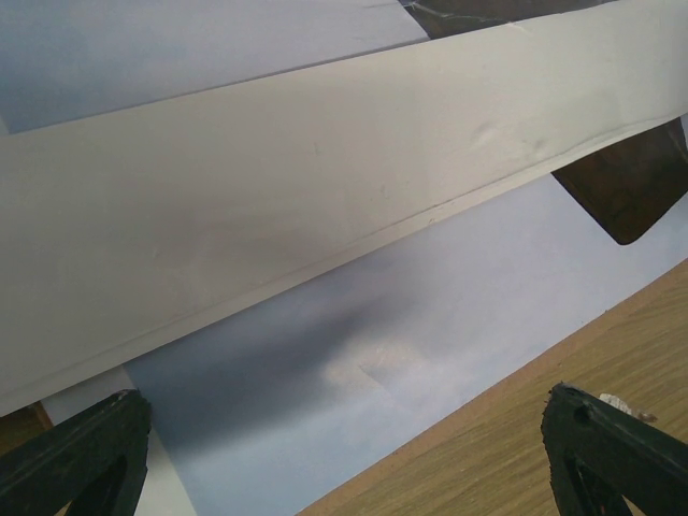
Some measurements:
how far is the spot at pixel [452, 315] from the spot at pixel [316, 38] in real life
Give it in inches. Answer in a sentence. As the crow flies, the spot at pixel [316, 38] to the spot at pixel [452, 315] is 3.7 in.
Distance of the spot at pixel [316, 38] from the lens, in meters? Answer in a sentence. From the lens, the spot at pixel [316, 38] is about 0.114 m away.
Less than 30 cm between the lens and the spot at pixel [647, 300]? yes
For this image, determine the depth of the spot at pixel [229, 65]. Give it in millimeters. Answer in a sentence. From where the picture was taken, the spot at pixel [229, 65] is about 104 mm away.
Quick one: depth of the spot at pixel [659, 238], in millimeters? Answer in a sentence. The depth of the spot at pixel [659, 238] is 192 mm.
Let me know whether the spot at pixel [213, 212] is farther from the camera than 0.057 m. yes
